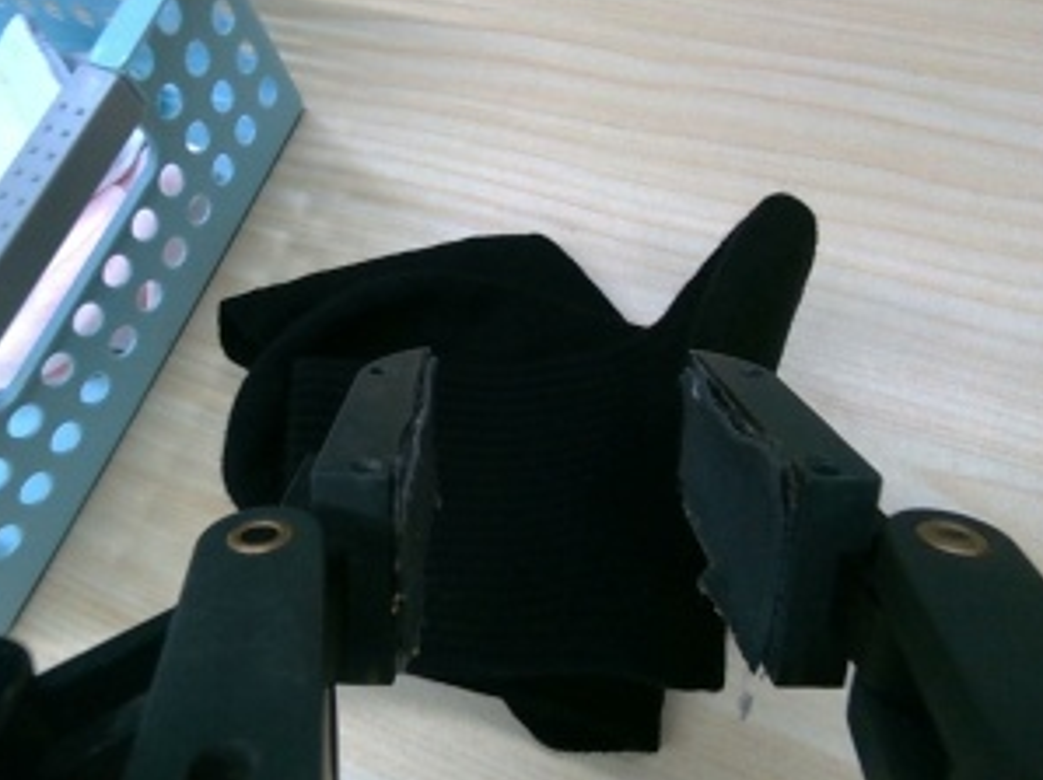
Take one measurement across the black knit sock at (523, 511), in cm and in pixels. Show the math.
True size ≈ 12.8 cm
Edge pixels: (516, 239), (529, 728)
Apparent size = √((529 − 516)² + (728 − 239)²) = 489 px
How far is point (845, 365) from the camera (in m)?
0.20
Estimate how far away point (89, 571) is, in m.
0.21
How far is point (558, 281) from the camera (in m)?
0.21
